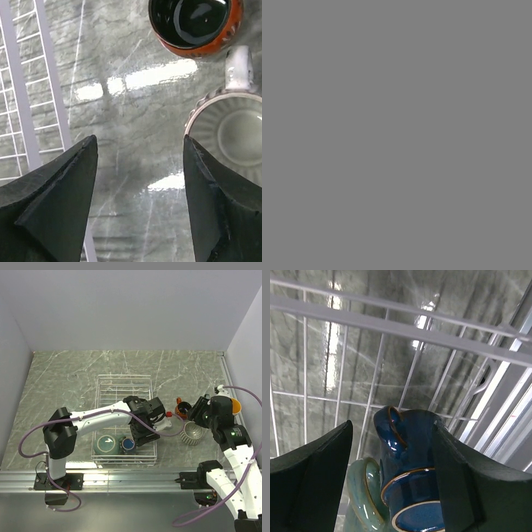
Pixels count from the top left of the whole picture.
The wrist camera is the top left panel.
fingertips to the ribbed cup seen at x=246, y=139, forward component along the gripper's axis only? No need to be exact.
82 mm
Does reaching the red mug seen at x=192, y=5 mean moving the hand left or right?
Right
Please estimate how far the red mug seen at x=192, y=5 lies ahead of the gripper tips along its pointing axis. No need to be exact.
183 mm
